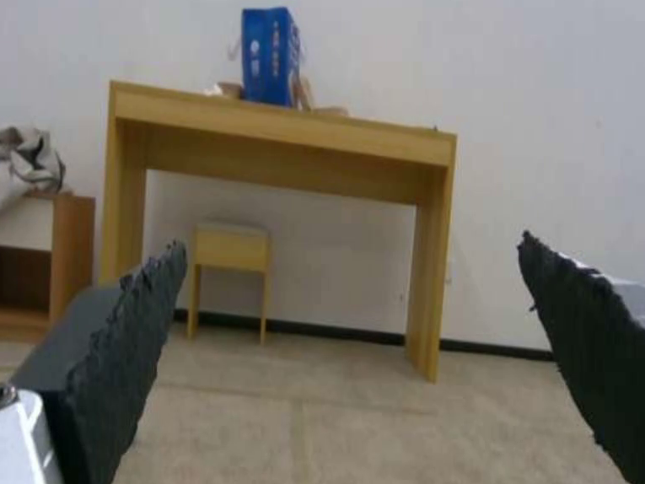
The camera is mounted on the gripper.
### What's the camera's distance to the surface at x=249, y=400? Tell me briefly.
1.36 m from the camera.

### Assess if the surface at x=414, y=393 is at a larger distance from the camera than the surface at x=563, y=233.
no

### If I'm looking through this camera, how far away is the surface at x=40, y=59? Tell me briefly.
2.02 m, roughly.

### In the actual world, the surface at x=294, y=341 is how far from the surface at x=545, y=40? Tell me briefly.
Roughly 1.76 m in a straight line.

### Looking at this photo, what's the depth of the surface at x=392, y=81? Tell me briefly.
Its depth is about 2.14 m.

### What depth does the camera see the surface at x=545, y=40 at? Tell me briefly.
Roughly 2.18 m.

